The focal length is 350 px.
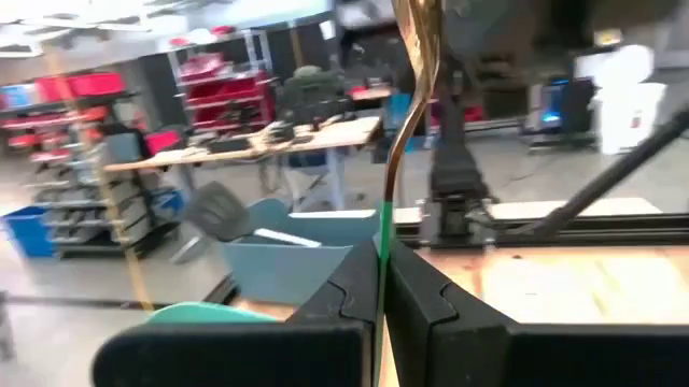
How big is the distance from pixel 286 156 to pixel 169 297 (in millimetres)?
1176

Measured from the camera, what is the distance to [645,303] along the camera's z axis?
430 millimetres

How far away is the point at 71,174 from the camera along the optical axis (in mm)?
2695

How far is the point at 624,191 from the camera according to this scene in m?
2.439

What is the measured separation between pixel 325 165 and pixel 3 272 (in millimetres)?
2836

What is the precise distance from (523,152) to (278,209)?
141.45 inches

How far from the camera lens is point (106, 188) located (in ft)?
7.925

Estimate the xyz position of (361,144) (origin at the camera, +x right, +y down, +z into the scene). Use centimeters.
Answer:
(8.2, -31.0, 208.2)

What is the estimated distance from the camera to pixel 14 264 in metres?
2.954

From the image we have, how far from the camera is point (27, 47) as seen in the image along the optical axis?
126.20 inches

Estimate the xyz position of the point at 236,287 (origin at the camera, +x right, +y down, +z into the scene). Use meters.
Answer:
(-0.186, 0.153, 0.582)

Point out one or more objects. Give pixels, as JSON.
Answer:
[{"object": "slim spoon", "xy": [406, 128]}]

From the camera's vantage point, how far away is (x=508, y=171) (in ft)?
10.518

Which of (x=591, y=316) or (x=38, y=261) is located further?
(x=38, y=261)

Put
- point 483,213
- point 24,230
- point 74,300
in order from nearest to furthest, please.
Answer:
point 483,213 → point 74,300 → point 24,230

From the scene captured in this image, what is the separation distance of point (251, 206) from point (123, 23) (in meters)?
5.505

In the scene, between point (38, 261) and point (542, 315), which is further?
point (38, 261)

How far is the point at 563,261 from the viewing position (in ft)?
1.748
